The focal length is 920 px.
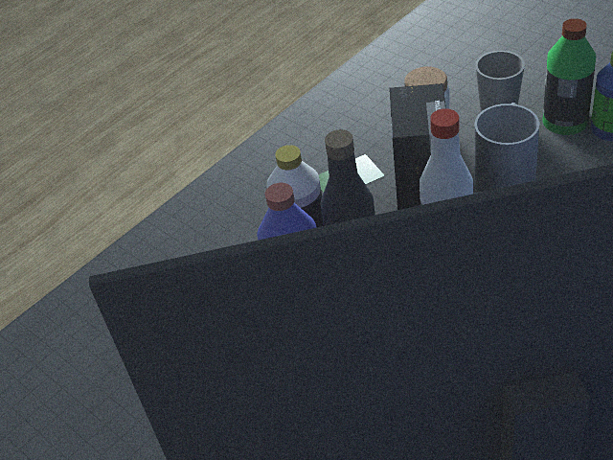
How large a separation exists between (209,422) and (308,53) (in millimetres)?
2179

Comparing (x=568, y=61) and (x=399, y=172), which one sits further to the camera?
(x=568, y=61)

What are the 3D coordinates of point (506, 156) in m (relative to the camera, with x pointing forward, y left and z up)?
(1.134, -0.247, 0.091)

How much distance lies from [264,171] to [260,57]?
149.8 centimetres

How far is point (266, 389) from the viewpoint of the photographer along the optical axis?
2.049 ft

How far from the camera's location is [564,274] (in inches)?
23.41

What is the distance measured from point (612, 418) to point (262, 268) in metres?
0.354

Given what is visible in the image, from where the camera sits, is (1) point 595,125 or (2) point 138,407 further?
(1) point 595,125

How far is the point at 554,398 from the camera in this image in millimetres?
659

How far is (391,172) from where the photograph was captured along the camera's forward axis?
1.262 meters

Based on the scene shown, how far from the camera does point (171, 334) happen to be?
0.568m

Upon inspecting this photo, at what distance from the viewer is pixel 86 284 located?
118.5 cm

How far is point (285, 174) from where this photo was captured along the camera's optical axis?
1.089 meters

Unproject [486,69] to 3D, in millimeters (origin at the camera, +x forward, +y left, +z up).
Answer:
(1265, -248, 221)

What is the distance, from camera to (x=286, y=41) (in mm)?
2772

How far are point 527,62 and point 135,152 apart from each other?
4.449 feet
